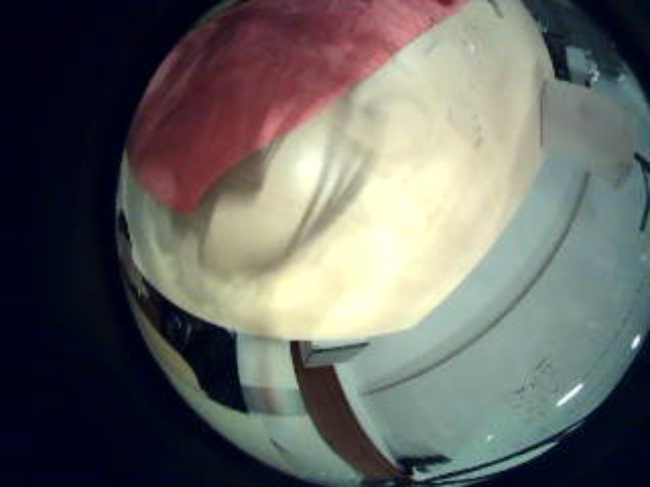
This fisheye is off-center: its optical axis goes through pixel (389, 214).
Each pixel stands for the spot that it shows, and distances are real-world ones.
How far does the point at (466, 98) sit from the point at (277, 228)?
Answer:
The distance from the point at (277, 228) to the point at (466, 98) is 180 mm.
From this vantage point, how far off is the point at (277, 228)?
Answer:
The estimated depth of the point at (277, 228) from the camera is 90 mm.
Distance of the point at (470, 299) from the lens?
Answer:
From the lens, the point at (470, 299) is about 645 mm away.
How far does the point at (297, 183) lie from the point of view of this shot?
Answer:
The distance from the camera to the point at (297, 183) is 84 mm.
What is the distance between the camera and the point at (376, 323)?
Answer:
From the lens, the point at (376, 323) is about 236 mm away.
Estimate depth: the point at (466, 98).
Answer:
The estimated depth of the point at (466, 98) from the camera is 101 mm.
